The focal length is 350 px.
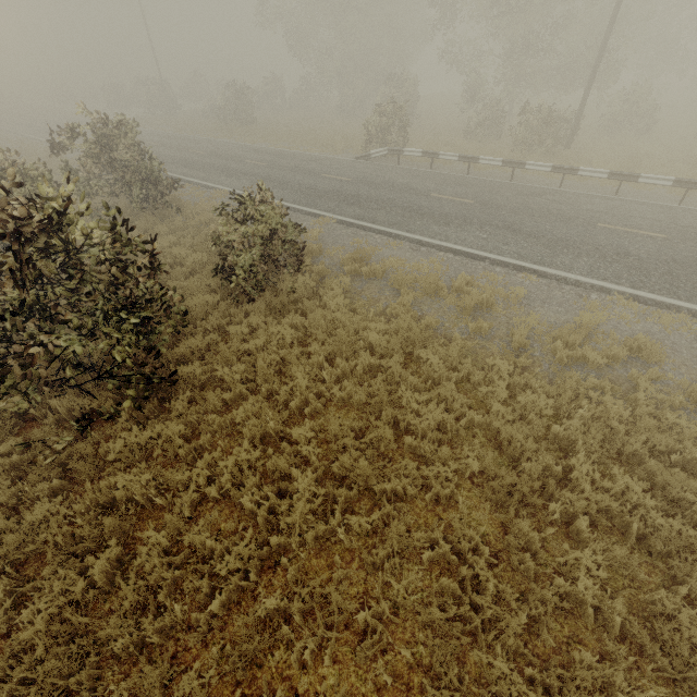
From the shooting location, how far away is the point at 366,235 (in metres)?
11.8

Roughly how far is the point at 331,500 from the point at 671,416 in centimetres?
533

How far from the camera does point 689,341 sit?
23.3 ft

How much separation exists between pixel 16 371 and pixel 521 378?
792cm

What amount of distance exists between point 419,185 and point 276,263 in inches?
335

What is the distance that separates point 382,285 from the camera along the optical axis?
927 centimetres

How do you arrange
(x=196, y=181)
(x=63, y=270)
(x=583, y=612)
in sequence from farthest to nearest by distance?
(x=196, y=181), (x=63, y=270), (x=583, y=612)

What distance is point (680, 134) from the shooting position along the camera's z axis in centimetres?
2119

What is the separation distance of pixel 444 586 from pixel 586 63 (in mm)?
30156

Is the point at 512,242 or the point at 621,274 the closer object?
the point at 621,274

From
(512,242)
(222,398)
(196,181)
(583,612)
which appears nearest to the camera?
(583,612)

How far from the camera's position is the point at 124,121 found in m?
12.5

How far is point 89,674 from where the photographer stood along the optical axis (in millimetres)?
3645

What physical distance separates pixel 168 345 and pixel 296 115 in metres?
34.9

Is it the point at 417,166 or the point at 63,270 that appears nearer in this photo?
the point at 63,270

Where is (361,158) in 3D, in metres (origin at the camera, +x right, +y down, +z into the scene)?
(0.70, -10.65, 19.53)

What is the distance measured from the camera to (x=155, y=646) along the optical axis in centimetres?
390

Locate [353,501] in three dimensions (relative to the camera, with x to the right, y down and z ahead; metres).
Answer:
(0.07, 2.22, 5.06)

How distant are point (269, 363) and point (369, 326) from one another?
252cm

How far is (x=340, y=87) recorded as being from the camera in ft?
110

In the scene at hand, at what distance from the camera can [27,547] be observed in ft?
14.9

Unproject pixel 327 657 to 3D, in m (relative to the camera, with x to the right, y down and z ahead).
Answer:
(-0.22, 3.20, 3.61)

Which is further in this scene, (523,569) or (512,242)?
(512,242)
